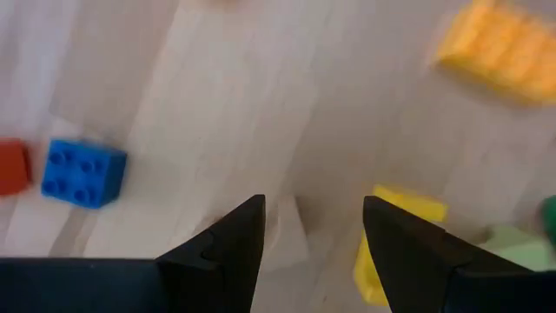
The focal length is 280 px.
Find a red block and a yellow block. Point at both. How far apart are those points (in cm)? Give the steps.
Red block: at (14, 166), depth ≈ 15.7 cm
Yellow block: at (421, 205), depth ≈ 14.4 cm
Difference across the image ≈ 22.4 cm
Depth difference = 15.7 - 14.4 = 1.3 cm
Total distance = √(difference across the image² + depth difference²) = √(22.4² + 1.3²) = 22.4 cm
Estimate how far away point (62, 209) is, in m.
0.169
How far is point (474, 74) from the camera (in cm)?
15.5
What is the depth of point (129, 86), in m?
0.161
